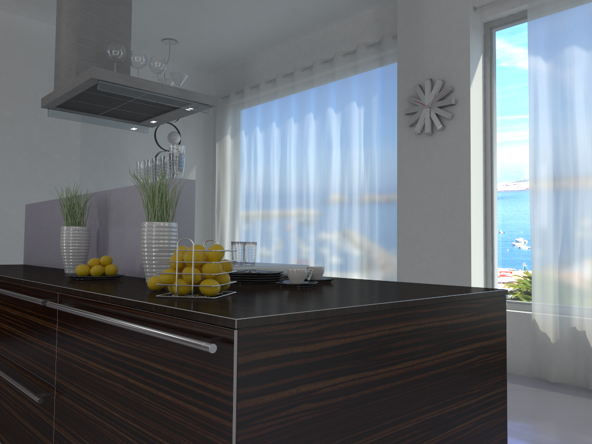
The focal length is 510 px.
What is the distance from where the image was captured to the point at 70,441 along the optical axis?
1.74 meters

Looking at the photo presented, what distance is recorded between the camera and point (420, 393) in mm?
1546

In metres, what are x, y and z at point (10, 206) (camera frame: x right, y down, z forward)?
(-2.70, -0.14, 4.85)

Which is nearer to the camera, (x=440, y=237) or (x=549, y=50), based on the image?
(x=549, y=50)

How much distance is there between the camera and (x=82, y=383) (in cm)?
168

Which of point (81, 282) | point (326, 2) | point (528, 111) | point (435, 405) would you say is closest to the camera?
point (435, 405)

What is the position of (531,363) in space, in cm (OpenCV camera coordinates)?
(185, 111, 404)

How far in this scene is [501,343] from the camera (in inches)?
75.4

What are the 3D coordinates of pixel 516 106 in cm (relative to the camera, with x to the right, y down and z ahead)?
(186, -98, 434)

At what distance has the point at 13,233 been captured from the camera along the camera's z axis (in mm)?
4854

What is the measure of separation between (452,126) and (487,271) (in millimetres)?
1287

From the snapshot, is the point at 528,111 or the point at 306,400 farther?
the point at 528,111

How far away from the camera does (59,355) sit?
6.06 ft

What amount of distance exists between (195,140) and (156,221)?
5397 mm

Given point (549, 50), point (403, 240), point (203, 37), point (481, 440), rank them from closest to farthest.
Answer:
point (481, 440)
point (549, 50)
point (403, 240)
point (203, 37)

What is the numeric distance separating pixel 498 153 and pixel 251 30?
3165 mm

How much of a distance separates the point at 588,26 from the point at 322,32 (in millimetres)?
2933

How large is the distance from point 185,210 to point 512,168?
314cm

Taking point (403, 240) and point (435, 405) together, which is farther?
point (403, 240)

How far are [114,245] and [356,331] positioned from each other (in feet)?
5.61

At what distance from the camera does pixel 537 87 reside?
404 centimetres

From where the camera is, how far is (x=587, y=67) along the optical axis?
3730 mm

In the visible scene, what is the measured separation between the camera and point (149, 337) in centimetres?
136
